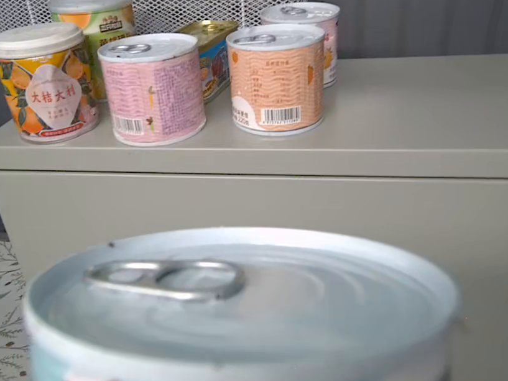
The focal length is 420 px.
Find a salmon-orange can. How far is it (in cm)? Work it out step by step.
Pixel: (275, 55)
Edge pixels: (230, 79), (323, 79)
Apparent size = 323 - 230 = 93 px
True size ≈ 6.7 cm
Depth = focal length × true size / apparent size = 420 × 6.7 / 93 = 30.3 cm
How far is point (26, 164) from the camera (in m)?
0.334
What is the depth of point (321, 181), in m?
0.302
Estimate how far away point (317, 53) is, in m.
0.300
